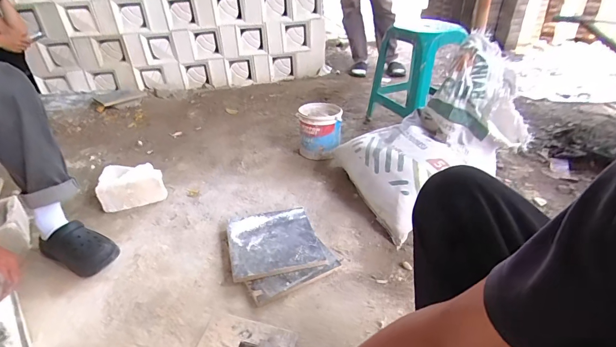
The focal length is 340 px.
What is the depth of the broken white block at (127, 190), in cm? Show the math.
Edge pixels: (94, 189), (167, 189)
Physical span ≈ 25.8 cm
Apparent span = 167 − 94 = 73 px
Depth = focal length × physical span / apparent span = 340 × 25.8 / 73 = 120.2 cm
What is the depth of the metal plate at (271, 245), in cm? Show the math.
Edge pixels: (230, 267), (326, 247)
Physical span ≈ 28.7 cm
Apparent span = √((326 − 230)² + (267 − 247)²) = 98 px
Depth = focal length × physical span / apparent span = 340 × 28.7 / 98 = 99.6 cm
